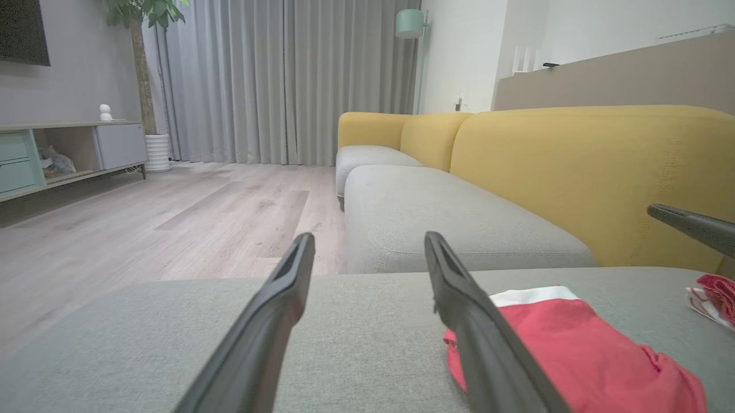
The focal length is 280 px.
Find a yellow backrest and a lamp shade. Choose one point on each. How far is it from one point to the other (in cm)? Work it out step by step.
Yellow backrest: at (585, 164), depth: about 74.1 cm
Lamp shade: at (409, 18), depth: about 271.4 cm
Gap across the image: about 183.8 cm
Depth gap = 271.4 - 74.1 = 197.3 cm
Straight-line distance = sqrt(gap across the image^2 + depth gap^2) = sqrt(183.8^2 + 197.3^2) = 269.6 cm
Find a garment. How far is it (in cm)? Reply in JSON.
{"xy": [611, 376], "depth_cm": 20.0}
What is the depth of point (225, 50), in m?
3.07
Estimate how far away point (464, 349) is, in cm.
7.2
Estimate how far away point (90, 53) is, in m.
2.11
